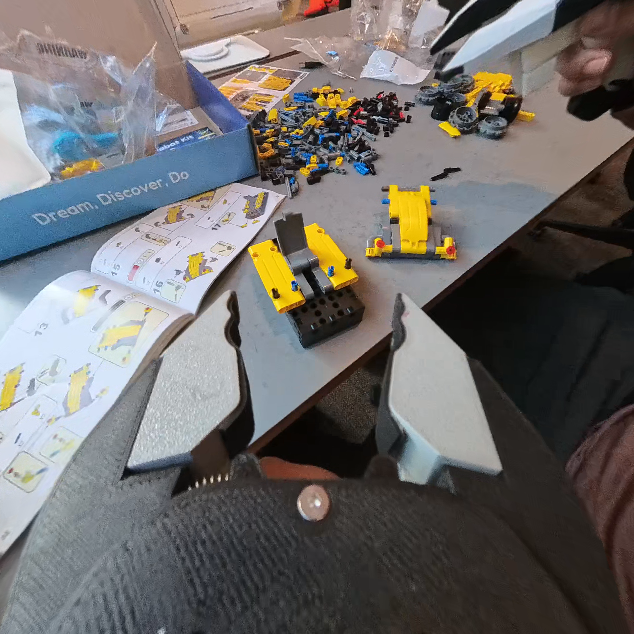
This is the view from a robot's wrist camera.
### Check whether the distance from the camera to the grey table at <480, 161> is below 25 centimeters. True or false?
False

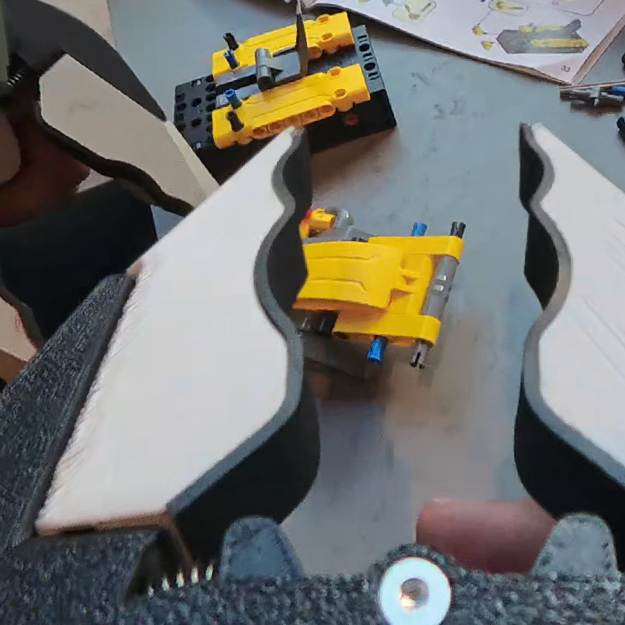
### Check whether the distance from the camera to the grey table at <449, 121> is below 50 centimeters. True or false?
True

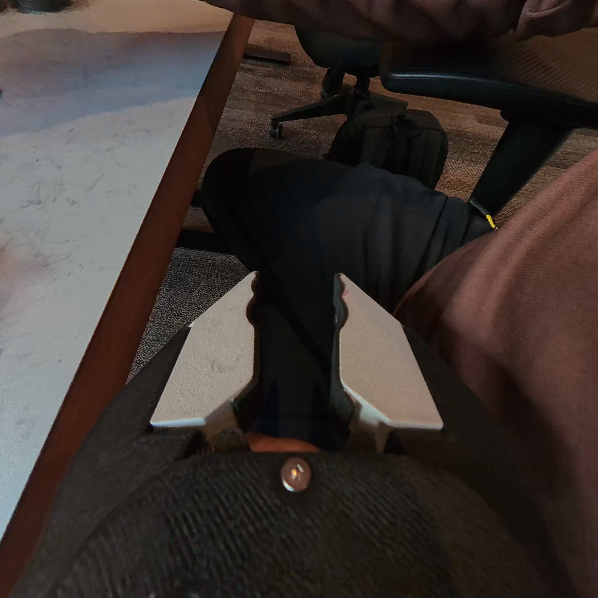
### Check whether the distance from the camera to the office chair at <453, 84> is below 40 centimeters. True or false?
True

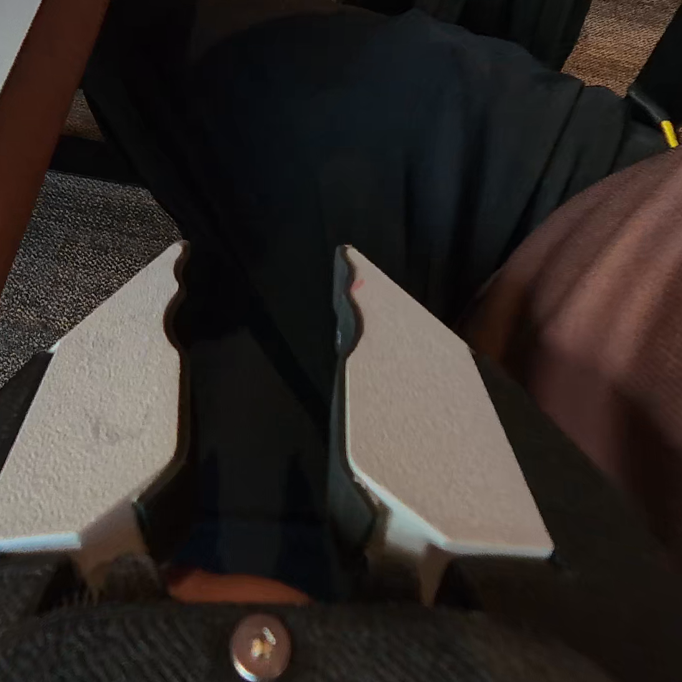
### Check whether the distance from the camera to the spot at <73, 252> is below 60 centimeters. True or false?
False

